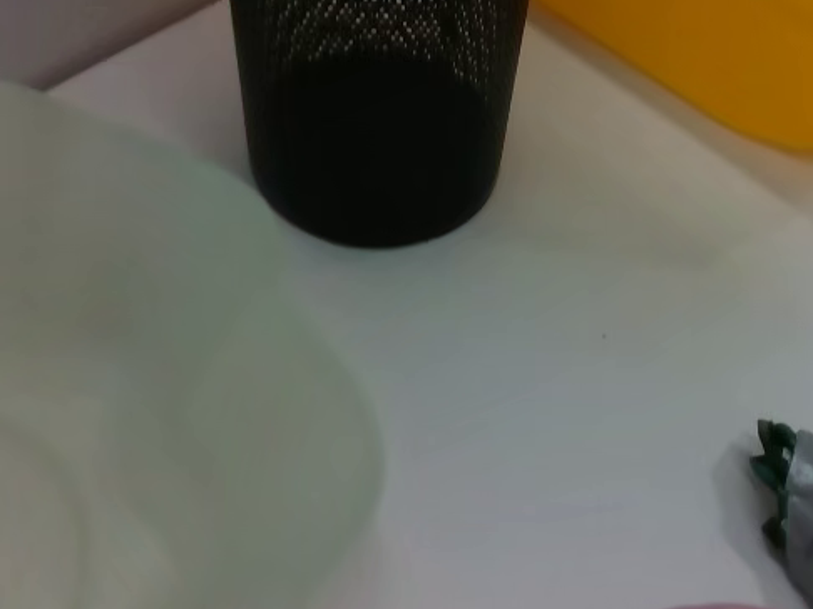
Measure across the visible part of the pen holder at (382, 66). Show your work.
Actual span ≈ 7.5 cm
Opposite edges: (236, 47), (519, 47)
Span in the image = 519 - 236 = 283 px
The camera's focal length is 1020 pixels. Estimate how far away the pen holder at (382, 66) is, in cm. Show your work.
Depth = focal length · actual span / span in the image = 1020 · 7.5 / 283 = 27.0 cm
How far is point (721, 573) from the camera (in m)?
0.265
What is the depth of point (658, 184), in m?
0.341
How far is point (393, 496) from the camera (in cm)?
26.6
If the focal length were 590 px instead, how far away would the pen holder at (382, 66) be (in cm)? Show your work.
Depth = focal length · actual span / span in the image = 590 · 7.5 / 283 = 15.6 cm
